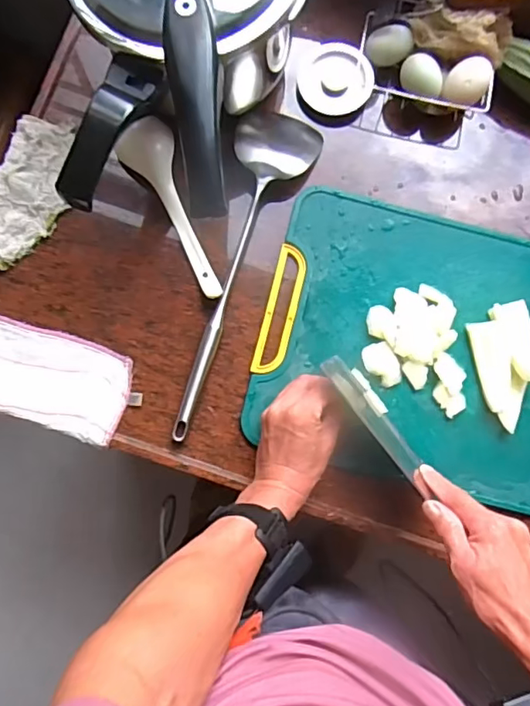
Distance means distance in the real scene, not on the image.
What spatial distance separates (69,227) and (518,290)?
504 mm

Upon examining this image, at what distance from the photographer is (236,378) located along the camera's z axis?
590 mm

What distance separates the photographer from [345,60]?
2.029 feet

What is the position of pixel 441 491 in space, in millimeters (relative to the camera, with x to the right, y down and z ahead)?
(161, 126, 495)

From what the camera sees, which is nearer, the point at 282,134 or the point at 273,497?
the point at 273,497

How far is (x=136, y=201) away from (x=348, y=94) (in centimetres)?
27.1

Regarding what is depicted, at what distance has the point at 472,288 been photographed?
23.93 inches

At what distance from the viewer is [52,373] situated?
58.1 cm

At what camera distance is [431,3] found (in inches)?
23.18

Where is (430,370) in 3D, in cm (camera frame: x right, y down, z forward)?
(17.9, 1.9, 58.8)

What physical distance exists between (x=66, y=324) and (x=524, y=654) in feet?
1.70

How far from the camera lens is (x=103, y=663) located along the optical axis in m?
0.32

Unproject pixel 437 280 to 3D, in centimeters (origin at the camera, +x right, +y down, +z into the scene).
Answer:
(19.4, -8.1, 61.0)

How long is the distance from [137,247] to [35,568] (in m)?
1.00

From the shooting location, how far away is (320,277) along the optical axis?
60.1 centimetres

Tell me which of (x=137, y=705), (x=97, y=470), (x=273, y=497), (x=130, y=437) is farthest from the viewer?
(x=97, y=470)

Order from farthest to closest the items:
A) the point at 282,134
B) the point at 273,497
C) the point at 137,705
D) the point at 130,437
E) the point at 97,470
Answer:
the point at 97,470, the point at 282,134, the point at 130,437, the point at 273,497, the point at 137,705

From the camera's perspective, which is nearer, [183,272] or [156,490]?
[183,272]

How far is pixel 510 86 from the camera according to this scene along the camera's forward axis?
2.024ft

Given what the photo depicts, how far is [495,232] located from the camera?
61.8 cm

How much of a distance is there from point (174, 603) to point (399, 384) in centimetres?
33.1

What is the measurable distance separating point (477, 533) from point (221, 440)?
0.865 ft

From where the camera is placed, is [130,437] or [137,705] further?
[130,437]
